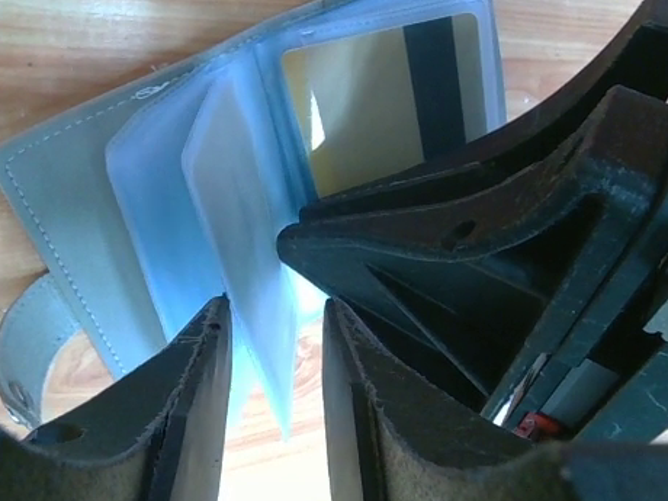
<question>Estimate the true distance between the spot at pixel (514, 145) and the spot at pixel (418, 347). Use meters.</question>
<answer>0.06 m</answer>
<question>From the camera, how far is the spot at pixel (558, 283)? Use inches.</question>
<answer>5 in</answer>
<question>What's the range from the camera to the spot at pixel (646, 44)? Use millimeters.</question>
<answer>120 mm</answer>
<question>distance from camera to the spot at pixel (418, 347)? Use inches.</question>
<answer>7 in</answer>
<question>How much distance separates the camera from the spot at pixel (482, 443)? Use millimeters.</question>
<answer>72 mm</answer>
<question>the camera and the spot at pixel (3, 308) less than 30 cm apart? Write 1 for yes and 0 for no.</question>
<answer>1</answer>
